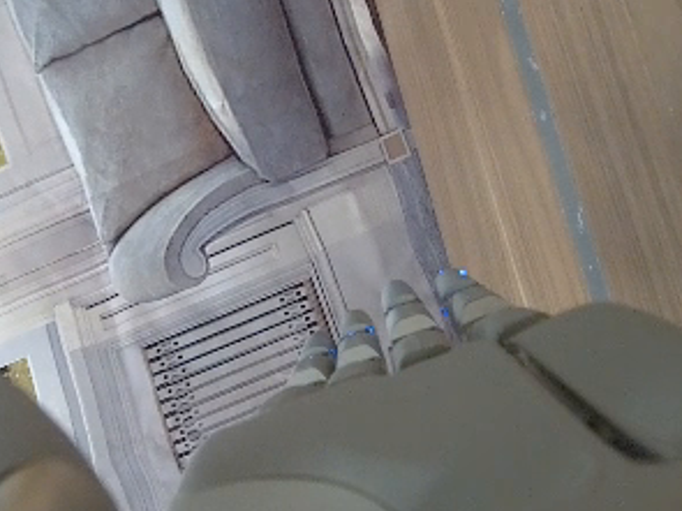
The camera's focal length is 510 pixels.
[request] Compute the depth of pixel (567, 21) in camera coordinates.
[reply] 9.0 in, roughly.
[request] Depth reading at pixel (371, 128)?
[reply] Close to 20.9 in.
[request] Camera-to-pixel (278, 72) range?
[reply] Its depth is about 20.7 in.
